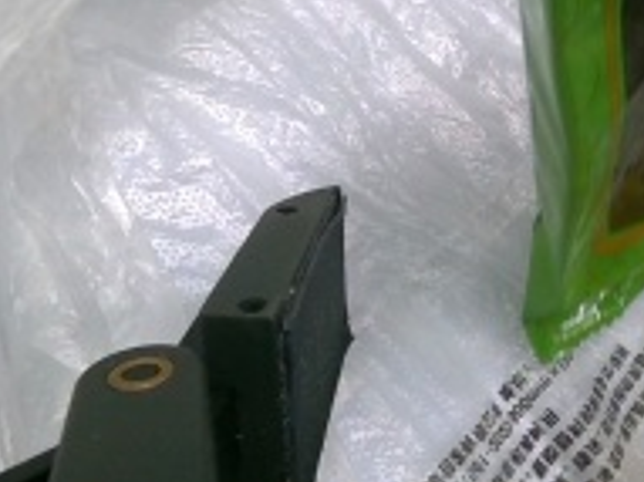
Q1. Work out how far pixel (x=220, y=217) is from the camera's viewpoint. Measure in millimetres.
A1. 147 millimetres.

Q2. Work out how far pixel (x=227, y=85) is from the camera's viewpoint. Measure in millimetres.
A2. 161 millimetres.

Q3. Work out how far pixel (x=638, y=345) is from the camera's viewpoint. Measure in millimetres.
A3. 159 millimetres.

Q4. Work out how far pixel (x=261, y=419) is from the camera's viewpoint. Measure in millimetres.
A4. 78 millimetres.

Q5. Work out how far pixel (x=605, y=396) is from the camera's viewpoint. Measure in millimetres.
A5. 151 millimetres.

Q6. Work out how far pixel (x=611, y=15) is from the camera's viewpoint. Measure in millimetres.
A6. 100 millimetres.

